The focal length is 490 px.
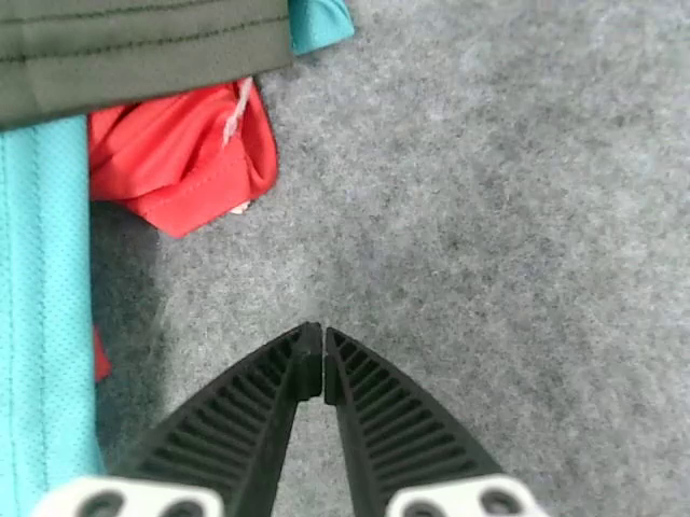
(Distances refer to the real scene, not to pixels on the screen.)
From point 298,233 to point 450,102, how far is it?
0.267ft

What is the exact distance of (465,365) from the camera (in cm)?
19.3

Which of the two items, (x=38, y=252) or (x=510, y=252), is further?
(x=510, y=252)

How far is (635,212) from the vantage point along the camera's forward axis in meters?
0.188

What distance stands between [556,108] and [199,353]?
0.175 m

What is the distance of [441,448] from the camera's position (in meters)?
0.085

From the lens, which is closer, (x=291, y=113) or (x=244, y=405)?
(x=244, y=405)

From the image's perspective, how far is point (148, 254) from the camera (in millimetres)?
210

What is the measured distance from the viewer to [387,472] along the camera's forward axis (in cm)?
8.1

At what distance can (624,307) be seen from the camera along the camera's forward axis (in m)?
0.187

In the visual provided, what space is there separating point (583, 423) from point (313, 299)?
4.51 inches

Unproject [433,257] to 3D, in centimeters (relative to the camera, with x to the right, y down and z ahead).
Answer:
(3.8, 0.1, 19.6)

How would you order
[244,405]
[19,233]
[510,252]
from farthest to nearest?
[510,252]
[19,233]
[244,405]

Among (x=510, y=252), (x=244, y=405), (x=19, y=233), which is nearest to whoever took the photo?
(x=244, y=405)

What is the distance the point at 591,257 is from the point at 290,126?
0.430 feet

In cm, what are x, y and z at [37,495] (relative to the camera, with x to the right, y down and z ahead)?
(-9.2, 7.3, 14.7)

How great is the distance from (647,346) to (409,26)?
0.513 feet

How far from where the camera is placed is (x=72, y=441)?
0.149 metres

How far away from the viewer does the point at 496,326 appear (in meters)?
0.192

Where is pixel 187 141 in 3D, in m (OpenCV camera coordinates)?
(-0.054, -0.040, 0.173)

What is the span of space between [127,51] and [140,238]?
83 mm

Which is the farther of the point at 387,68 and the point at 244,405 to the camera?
the point at 387,68

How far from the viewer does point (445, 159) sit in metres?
0.197
